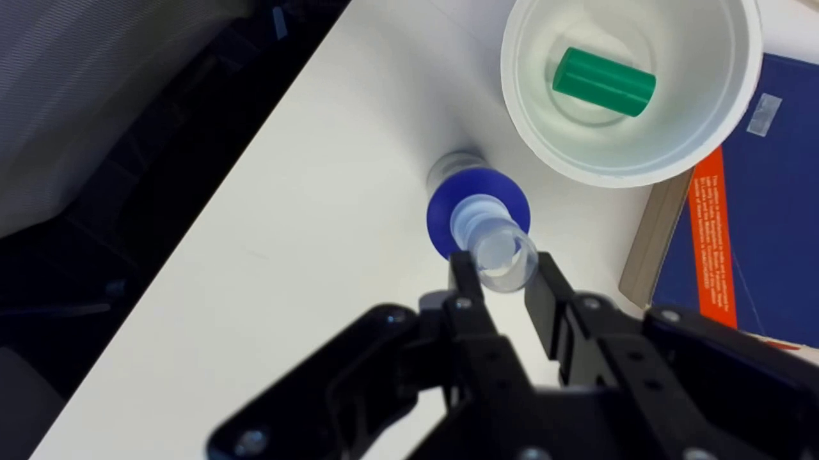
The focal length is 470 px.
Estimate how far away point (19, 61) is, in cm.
38.9
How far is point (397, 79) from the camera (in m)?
0.352
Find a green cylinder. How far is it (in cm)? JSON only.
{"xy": [604, 82], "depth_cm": 31.8}
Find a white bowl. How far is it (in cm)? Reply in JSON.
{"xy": [531, 137], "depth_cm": 30.2}
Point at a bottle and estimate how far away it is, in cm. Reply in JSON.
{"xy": [441, 220], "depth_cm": 23.9}
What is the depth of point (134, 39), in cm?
46.2
